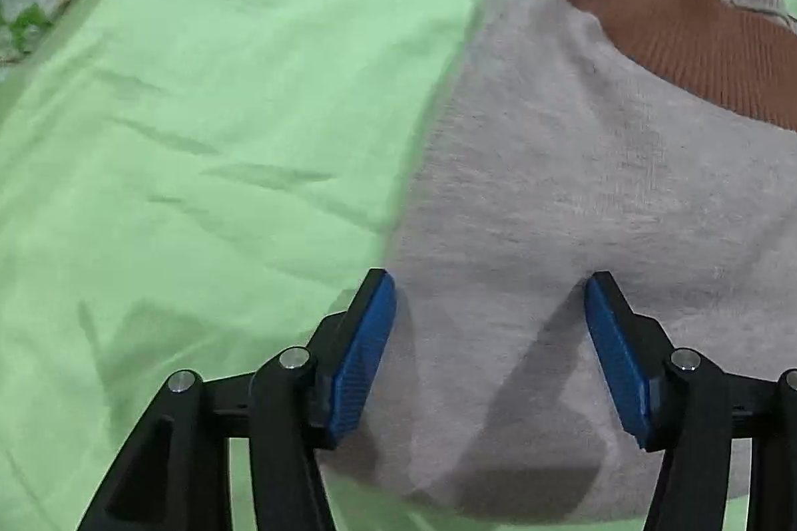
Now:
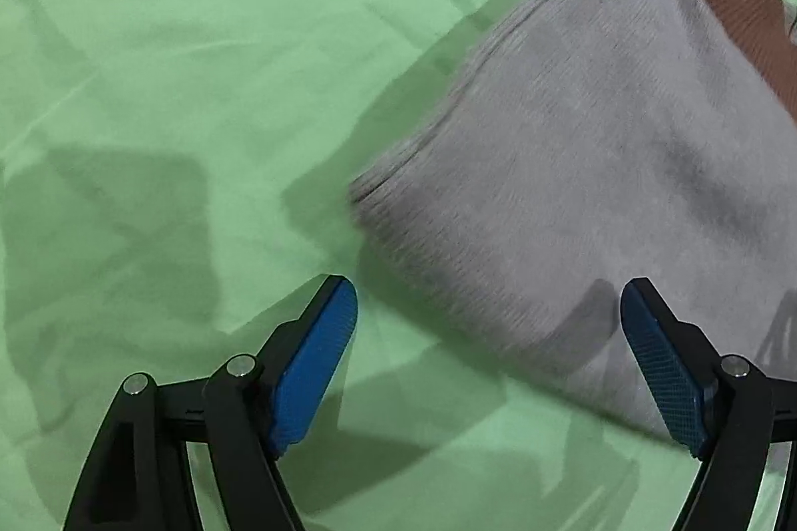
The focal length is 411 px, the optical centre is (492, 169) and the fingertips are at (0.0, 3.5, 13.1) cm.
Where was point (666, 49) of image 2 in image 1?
[580, 155]
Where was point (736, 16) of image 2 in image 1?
[655, 39]
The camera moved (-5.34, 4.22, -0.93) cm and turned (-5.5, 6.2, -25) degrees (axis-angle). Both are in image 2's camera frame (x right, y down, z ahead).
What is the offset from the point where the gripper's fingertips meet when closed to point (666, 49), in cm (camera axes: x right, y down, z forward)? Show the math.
Same point in image 1: (580, 155)
Lens distortion: too large to triangulate
Depth by eye: about 15.5 cm
Right of the camera: about 7.3 cm
Down from the camera: about -5.0 cm
From the fingertips = (right, down, depth) - fingertips = (7.3, -5.0, 15.5) - (0.0, 3.5, 13.1) = (7.3, -8.5, 2.4) cm
Between the fingers? no
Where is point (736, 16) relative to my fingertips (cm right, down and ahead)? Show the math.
Same point in image 1: (655, 39)
Lens distortion: too large to triangulate
Depth by eye: about 19.0 cm
Right of the camera: about 13.7 cm
Down from the camera: about -8.6 cm
From the fingertips = (right, down, depth) - fingertips = (13.7, -8.6, 19.0) - (0.0, 3.5, 13.1) = (13.7, -12.1, 5.9) cm
Between the fingers? no
